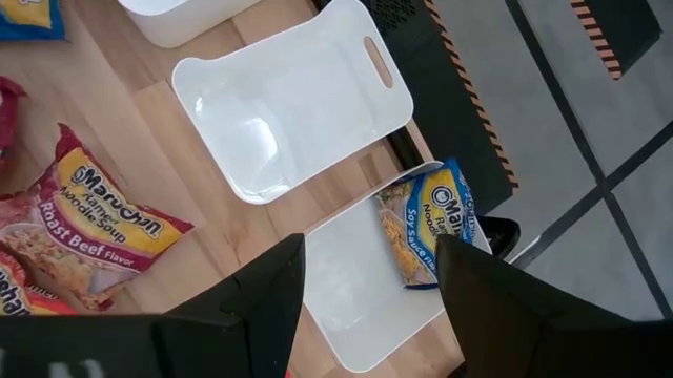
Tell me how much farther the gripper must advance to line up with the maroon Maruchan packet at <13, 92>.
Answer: 20.5 centimeters.
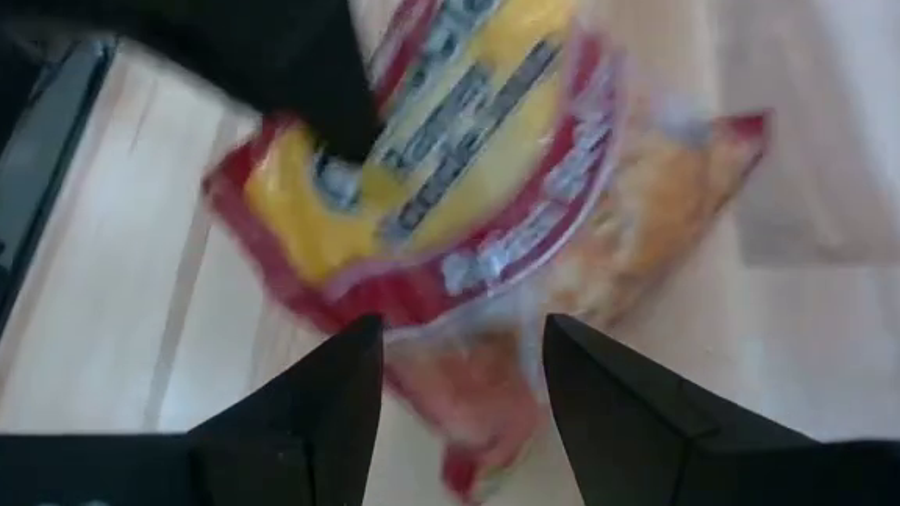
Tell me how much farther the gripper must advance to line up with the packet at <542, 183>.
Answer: 1.2 centimeters.
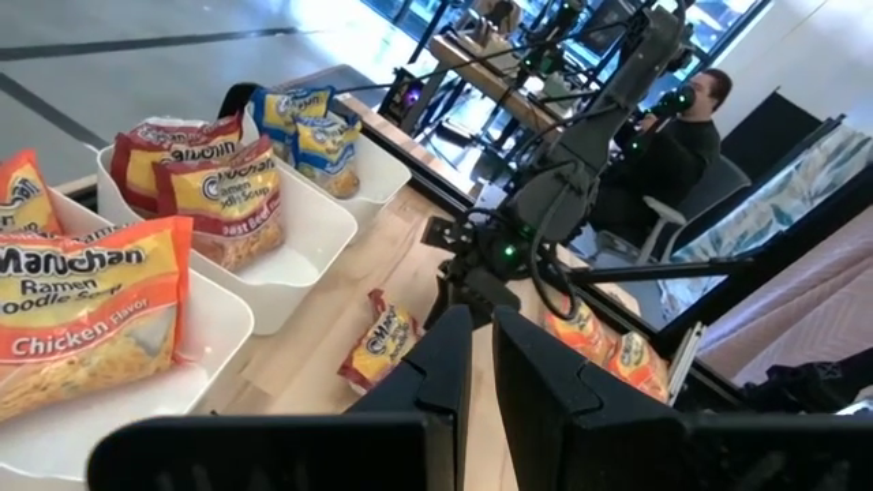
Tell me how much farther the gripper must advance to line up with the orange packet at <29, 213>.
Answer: 16.6 centimeters.
